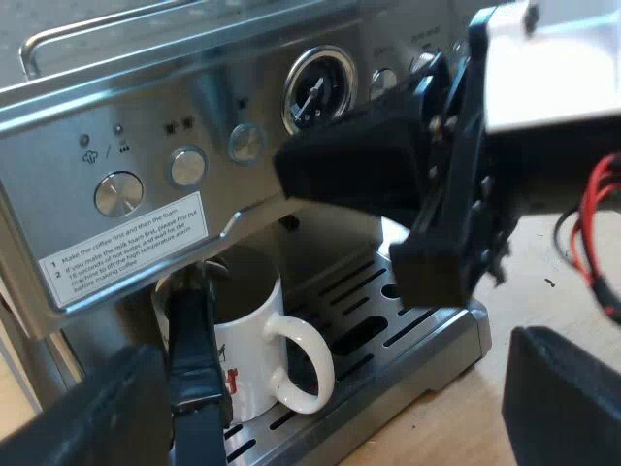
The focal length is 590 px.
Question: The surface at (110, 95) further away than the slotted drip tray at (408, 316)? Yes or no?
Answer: no

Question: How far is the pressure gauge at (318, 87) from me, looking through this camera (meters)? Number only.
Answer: 0.273

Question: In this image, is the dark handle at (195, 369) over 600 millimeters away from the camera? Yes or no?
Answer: no

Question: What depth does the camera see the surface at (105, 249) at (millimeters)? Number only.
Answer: 232

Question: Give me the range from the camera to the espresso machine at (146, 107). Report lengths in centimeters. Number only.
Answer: 21.6

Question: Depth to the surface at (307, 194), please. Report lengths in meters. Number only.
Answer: 0.228

